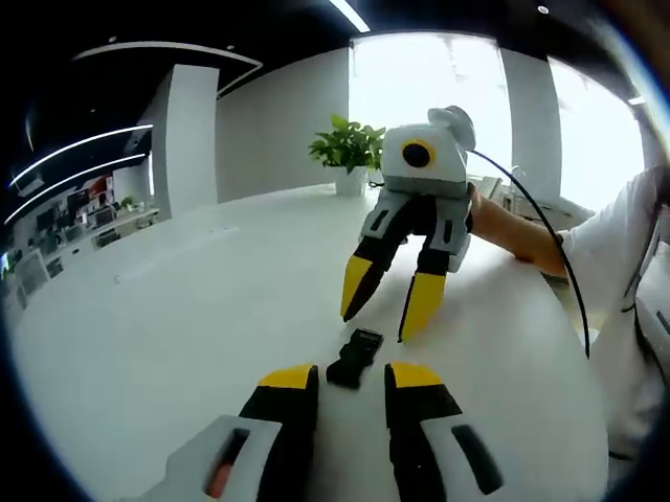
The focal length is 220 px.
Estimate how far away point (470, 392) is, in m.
0.100
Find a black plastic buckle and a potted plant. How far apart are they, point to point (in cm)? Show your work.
Black plastic buckle: at (354, 358), depth ≈ 12.6 cm
Potted plant: at (349, 153), depth ≈ 81.4 cm
Offset in the image plane ≈ 49.8 cm
Depth offset = 81.4 - 12.6 = 68.8 cm
Total distance = √(offset in the image plane² + depth offset²) = √(49.8² + 68.8²) = 84.9 cm
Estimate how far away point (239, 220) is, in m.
0.535
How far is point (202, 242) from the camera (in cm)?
37.4
